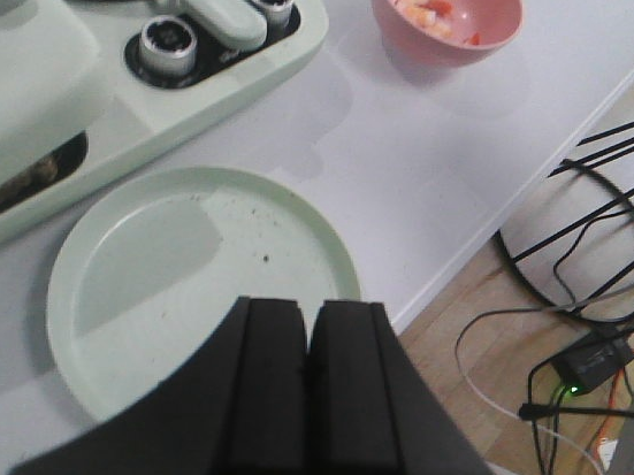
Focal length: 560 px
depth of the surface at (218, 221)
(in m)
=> 0.376 metres
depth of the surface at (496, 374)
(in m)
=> 1.309 metres
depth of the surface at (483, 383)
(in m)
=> 1.292 metres
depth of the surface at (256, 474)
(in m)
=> 0.073 metres
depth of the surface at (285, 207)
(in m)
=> 0.389 metres
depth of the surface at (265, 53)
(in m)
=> 0.376 metres
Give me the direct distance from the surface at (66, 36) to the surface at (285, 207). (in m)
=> 0.179 metres
